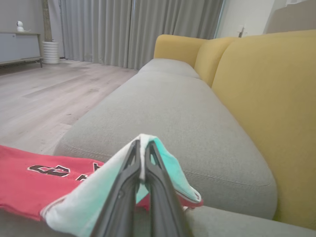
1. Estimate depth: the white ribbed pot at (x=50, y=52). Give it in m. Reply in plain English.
The white ribbed pot at (x=50, y=52) sits about 2.70 meters away.
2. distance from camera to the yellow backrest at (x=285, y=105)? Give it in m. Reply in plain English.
The camera is 0.46 meters from the yellow backrest at (x=285, y=105).
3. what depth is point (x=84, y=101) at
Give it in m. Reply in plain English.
1.46 meters, roughly.
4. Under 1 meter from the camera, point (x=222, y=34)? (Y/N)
N
